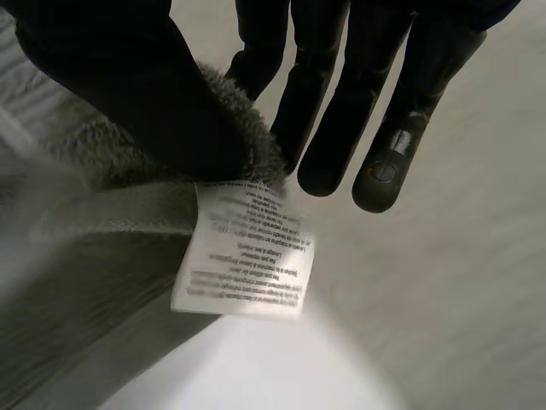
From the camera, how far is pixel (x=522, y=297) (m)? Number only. 0.528
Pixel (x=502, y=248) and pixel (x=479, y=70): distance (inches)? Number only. 11.1
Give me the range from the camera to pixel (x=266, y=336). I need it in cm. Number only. 52.6
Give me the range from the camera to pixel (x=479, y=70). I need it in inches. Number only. 20.1
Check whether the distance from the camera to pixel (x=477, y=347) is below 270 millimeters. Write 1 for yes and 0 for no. 0
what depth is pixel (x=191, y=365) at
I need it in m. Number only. 0.376
